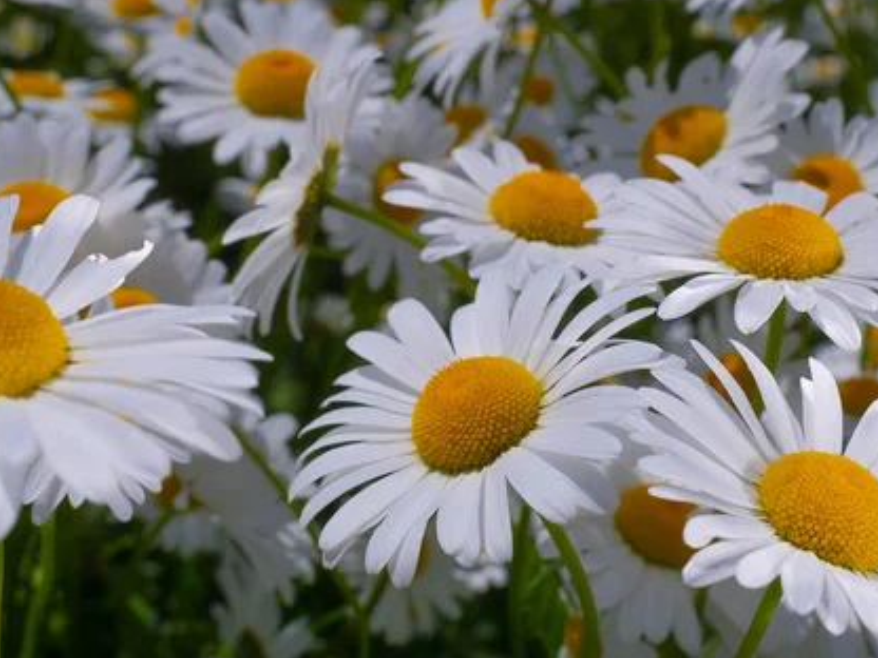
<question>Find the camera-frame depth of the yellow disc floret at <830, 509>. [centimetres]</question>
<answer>24.0 centimetres from the camera.</answer>
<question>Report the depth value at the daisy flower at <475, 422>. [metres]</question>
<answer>Its depth is about 0.253 metres.</answer>
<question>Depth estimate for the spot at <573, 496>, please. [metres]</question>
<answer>It's about 0.239 metres away.</answer>
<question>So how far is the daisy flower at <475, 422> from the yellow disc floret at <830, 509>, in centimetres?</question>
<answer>Roughly 4.5 centimetres in a straight line.</answer>
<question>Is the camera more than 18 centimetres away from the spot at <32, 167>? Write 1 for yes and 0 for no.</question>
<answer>1</answer>
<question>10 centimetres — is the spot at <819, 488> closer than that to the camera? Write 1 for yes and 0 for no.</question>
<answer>0</answer>
